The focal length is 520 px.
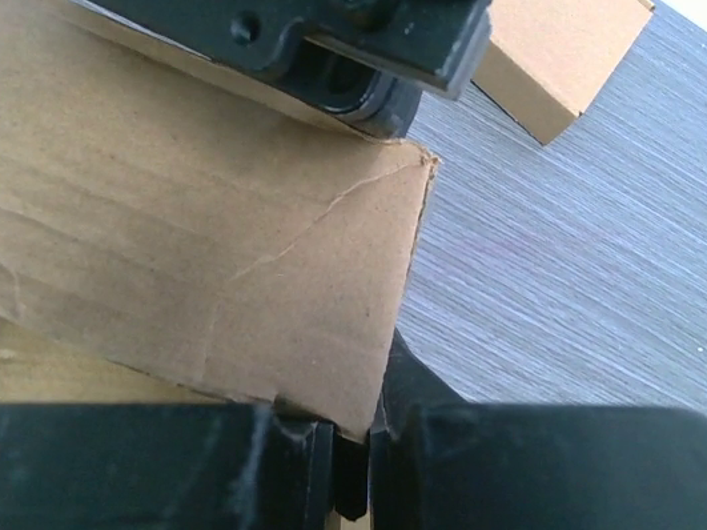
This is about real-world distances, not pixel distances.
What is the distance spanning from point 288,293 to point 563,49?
24.6 cm

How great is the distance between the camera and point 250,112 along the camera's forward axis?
0.09 meters

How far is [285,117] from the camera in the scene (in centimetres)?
8.7

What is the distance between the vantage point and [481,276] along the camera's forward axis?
22.1cm

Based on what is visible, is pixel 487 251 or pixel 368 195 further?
pixel 487 251

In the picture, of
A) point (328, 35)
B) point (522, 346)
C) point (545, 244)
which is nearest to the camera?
point (328, 35)

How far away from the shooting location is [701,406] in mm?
232

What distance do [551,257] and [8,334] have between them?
0.21 metres

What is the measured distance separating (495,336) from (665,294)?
0.346ft

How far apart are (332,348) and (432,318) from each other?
0.13 metres

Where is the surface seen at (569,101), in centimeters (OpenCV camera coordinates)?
(10.4, -7.8, 24.6)

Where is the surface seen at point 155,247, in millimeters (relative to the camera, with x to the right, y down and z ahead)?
(-28, -3, 73)

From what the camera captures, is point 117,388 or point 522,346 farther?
point 522,346

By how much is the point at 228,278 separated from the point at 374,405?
28 mm

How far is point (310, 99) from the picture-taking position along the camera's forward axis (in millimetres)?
69

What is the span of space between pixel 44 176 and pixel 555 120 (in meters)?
0.23

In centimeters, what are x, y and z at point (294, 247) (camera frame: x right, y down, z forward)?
(-0.9, -0.3, 7.9)

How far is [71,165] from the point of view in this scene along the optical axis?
0.07 metres

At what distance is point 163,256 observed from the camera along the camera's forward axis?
0.238 feet

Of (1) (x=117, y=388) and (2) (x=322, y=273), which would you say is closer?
(2) (x=322, y=273)

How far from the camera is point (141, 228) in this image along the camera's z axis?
2.88 inches

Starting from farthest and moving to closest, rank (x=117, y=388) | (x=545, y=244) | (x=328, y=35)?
(x=545, y=244) > (x=117, y=388) > (x=328, y=35)

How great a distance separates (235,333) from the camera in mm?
72
